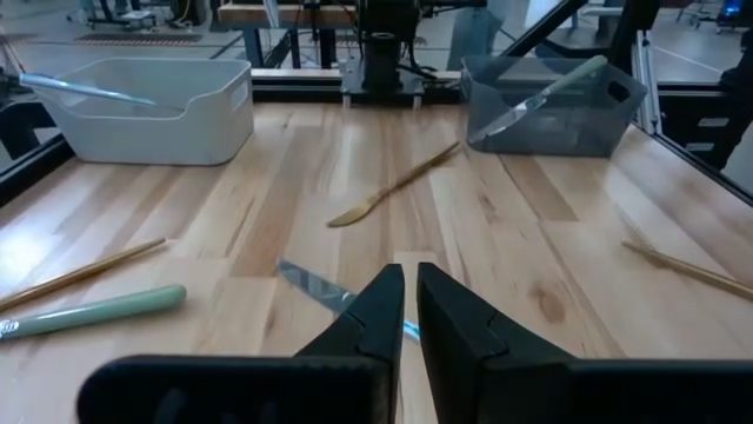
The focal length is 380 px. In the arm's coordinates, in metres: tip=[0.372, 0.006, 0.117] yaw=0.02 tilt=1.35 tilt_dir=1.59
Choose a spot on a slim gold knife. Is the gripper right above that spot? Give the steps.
Slim gold knife: at (394, 185)
Where the gripper would land: below the image
Gap right in the image ≈ 0.006 m
Gap up in the image ≈ 0.266 m
Image right, in the arm's axes = (cos(yaw), sin(yaw)) = (cos(0.02), sin(0.02)) = (1.000, 0.020)
Image up, in the arm's axes = (-sin(yaw), cos(yaw)) = (-0.020, 1.000)
Move = gap right × image right + gap up × image up = 0.006 × (1.000, 0.020) + 0.266 × (-0.020, 1.000) = (0.001, 0.266) m
New position = tip + move = (0.372, 0.006) + (0.001, 0.266) = (0.373, 0.272) m
Distance to move = √(0.001² + 0.266²) = 0.266 m
Lined up (within 0.02 m)? 0.266 ≥ 0.02, so no
